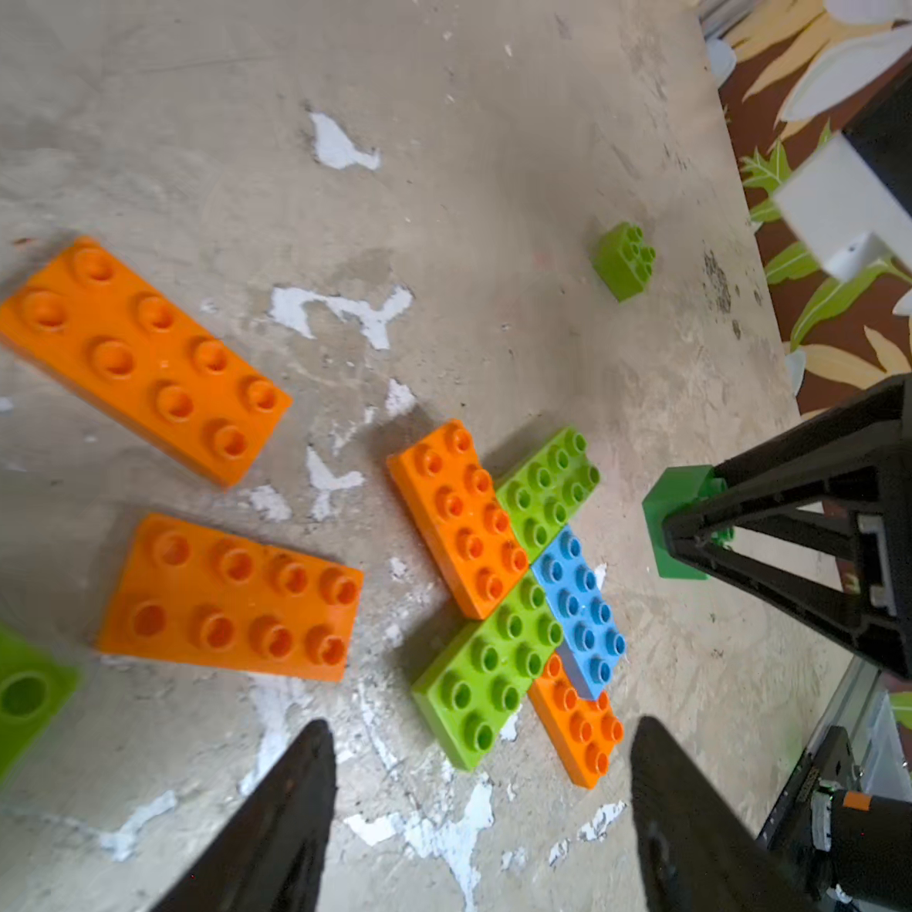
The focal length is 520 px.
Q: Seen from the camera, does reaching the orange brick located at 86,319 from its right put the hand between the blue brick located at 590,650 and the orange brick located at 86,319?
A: Yes.
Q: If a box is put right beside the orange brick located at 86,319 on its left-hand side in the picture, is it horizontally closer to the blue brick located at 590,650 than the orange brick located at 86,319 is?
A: No.
